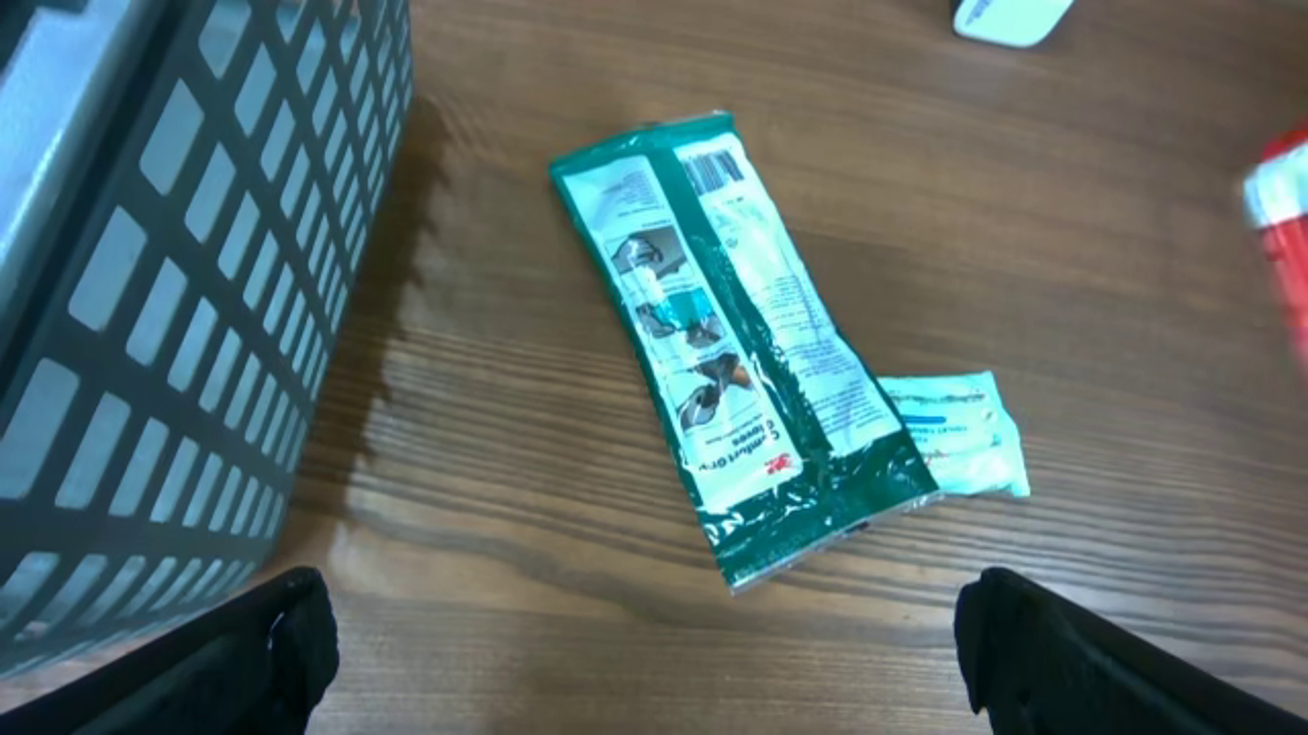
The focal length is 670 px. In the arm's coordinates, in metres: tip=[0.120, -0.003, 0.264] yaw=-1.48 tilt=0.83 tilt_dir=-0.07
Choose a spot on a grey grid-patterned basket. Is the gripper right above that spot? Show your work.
Grey grid-patterned basket: at (193, 264)
Going straight down, the gripper lands at: (562, 613)
Offset right in the picture ~ -0.122 m
Offset up in the picture ~ 0.093 m
Picture right, in the arm's axes = (cos(yaw), sin(yaw)) = (cos(-1.48), sin(-1.48)) = (0.091, -0.996)
Picture up, in the arm's axes = (-sin(yaw), cos(yaw)) = (0.996, 0.091)
Move = offset right * picture right + offset up * picture up = -0.122 * (0.091, -0.996) + 0.093 * (0.996, 0.091) = (0.082, 0.130) m
New position = tip + move = (0.120, -0.003) + (0.082, 0.130) = (0.202, 0.127) m
Length of the move = sqrt(0.082**2 + 0.130**2) = 0.154 m
Lined up (within 0.02 m)? 0.154 >= 0.02, so no
